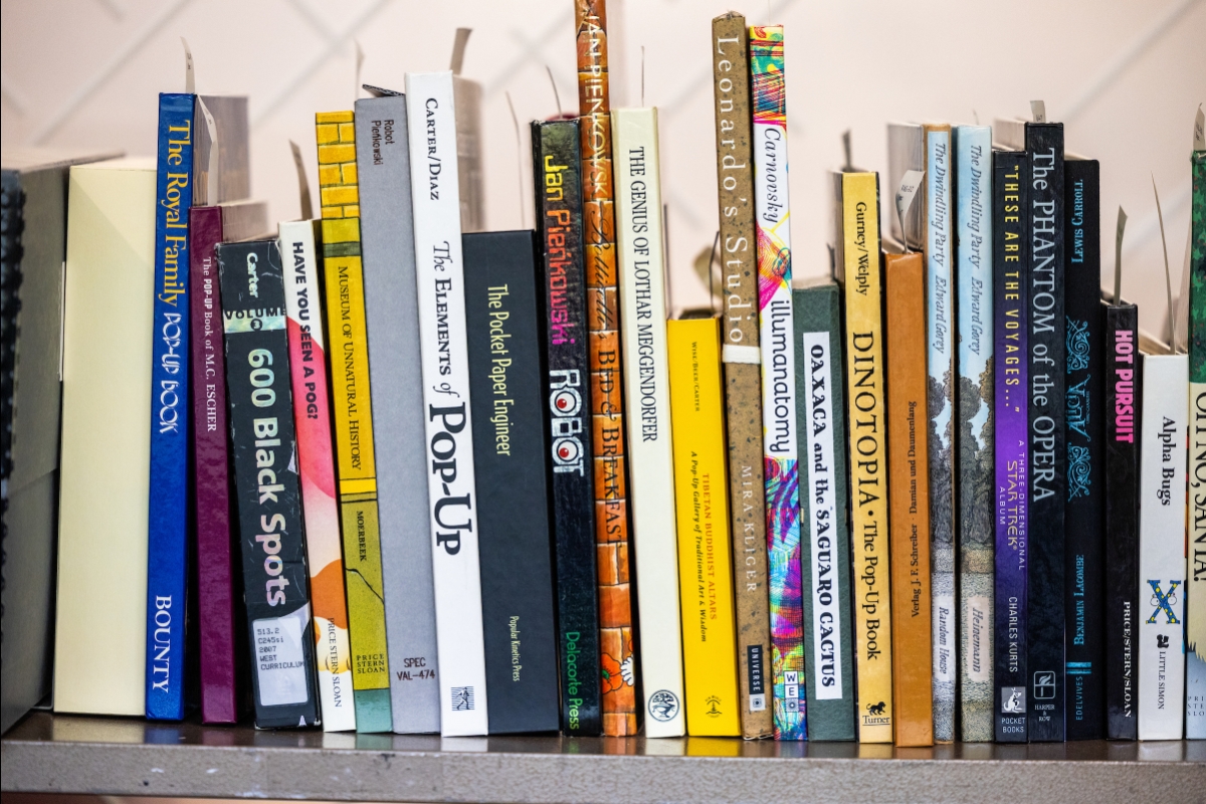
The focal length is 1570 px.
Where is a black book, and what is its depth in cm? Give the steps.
Pixel: (1044, 431)
Endpoints: (1044, 123), (1044, 741)
Span in the image = 741 − 123 = 618 px
Physical span ≈ 26.1 cm
Distance = focal length × physical span ÷ span in the image = 1570 × 26.1 ÷ 618 = 66.3 cm
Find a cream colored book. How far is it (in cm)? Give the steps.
Pixel: (650, 412)
Endpoints: (631, 109), (664, 736)
Span in the image = √((664 − 631)² + (736 − 109)²) = 628 px
Physical span ≈ 26.8 cm
Distance = focal length × physical span ÷ span in the image = 1570 × 26.8 ÷ 628 = 67.0 cm
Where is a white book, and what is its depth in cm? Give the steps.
Pixel: (445, 404)
Endpoints: (426, 76), (464, 732)
Span in the image = √((464 − 426)² + (732 − 76)²) = 657 px
Physical span ≈ 28.0 cm
Distance = focal length × physical span ÷ span in the image = 1570 × 28.0 ÷ 657 = 66.9 cm
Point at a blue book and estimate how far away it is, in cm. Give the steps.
Pixel: (170, 411)
Endpoints: (165, 715), (175, 92)
Span in the image = √((175 − 165)² + (715 − 92)²) = 623 px
Physical span ≈ 27.1 cm
Distance = focal length × physical span ÷ span in the image = 1570 × 27.1 ÷ 623 = 68.3 cm
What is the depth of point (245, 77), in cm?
86.5
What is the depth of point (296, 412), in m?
0.68
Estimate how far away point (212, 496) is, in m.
0.68
